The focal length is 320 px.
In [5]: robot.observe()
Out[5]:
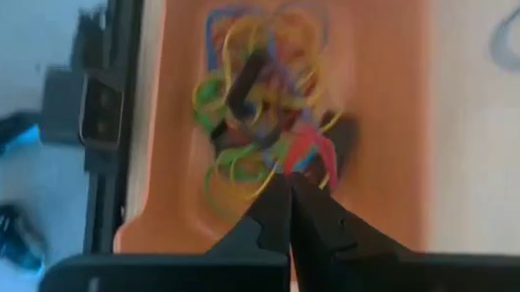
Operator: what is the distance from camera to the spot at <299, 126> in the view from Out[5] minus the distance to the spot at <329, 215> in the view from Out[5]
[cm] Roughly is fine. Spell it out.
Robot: twelve centimetres
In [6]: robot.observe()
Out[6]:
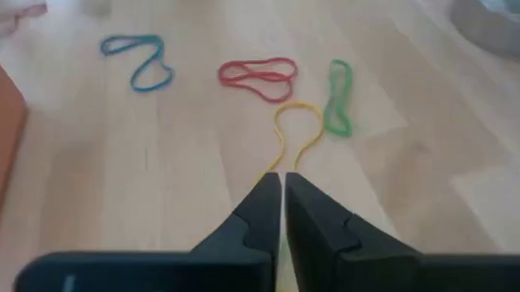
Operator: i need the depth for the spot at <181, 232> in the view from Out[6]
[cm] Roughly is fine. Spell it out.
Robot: twenty-one centimetres
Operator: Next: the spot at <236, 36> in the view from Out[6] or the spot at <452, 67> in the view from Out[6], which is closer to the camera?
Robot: the spot at <452, 67> in the view from Out[6]
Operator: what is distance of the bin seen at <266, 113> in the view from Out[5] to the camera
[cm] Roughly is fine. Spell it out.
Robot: nineteen centimetres
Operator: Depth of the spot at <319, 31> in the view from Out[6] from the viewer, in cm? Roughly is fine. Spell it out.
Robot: thirty-two centimetres
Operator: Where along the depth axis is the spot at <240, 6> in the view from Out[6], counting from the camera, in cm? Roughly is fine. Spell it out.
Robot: thirty-six centimetres
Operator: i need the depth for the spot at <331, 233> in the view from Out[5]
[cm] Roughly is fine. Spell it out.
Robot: seven centimetres
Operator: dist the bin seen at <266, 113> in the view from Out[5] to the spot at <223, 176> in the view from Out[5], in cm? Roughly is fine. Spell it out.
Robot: six centimetres
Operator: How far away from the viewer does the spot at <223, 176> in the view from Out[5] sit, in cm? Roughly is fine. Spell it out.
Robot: twenty-two centimetres
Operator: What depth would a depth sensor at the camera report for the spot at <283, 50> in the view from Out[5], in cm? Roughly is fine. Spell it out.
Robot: twenty-two centimetres
